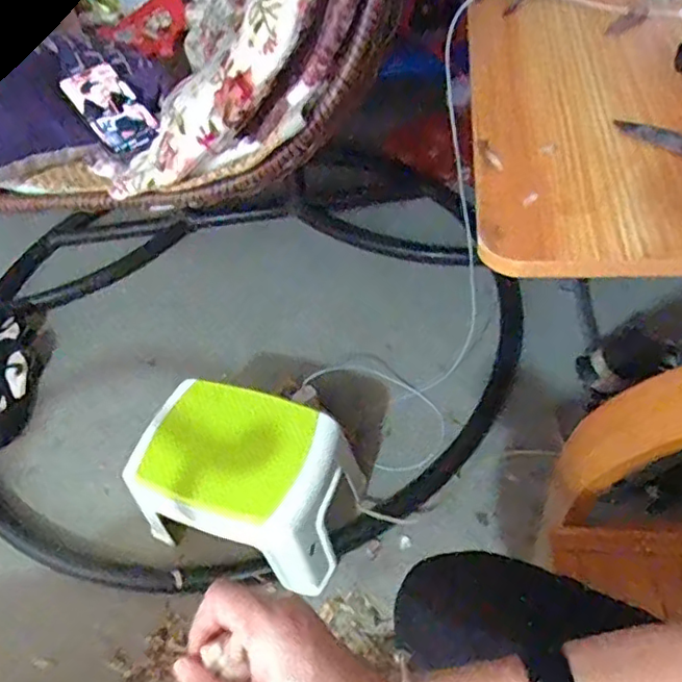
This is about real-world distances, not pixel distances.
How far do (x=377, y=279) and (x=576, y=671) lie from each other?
1172 mm

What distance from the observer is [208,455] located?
937 mm

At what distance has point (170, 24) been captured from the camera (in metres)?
1.191

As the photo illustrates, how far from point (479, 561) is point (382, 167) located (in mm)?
1209

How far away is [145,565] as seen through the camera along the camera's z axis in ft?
3.350

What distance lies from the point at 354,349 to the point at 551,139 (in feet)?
2.800

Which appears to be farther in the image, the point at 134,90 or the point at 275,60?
the point at 134,90

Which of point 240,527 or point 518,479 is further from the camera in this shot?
point 518,479

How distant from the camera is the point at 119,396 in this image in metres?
1.284

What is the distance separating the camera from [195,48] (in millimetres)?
1105

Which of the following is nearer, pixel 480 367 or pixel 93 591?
pixel 93 591

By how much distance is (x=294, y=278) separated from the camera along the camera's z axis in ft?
4.673

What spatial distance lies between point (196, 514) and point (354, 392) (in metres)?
0.384

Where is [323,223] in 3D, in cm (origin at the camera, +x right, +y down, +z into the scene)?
(-4.4, -29.1, 158.3)

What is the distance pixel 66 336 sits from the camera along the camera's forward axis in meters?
1.365

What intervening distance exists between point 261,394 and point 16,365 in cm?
60.5

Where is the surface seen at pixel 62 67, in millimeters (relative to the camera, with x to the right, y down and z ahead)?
(-371, -366, 858)

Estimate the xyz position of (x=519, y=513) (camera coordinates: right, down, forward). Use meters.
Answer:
(0.287, 0.279, 1.028)

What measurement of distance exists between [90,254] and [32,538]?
2.571 ft

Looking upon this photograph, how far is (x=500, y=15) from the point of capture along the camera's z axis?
69.7cm

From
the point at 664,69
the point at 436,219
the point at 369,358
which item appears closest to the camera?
the point at 664,69

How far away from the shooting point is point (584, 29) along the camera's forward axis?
681 mm

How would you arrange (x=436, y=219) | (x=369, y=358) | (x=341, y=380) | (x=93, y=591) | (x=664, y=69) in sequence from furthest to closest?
1. (x=436, y=219)
2. (x=369, y=358)
3. (x=341, y=380)
4. (x=93, y=591)
5. (x=664, y=69)
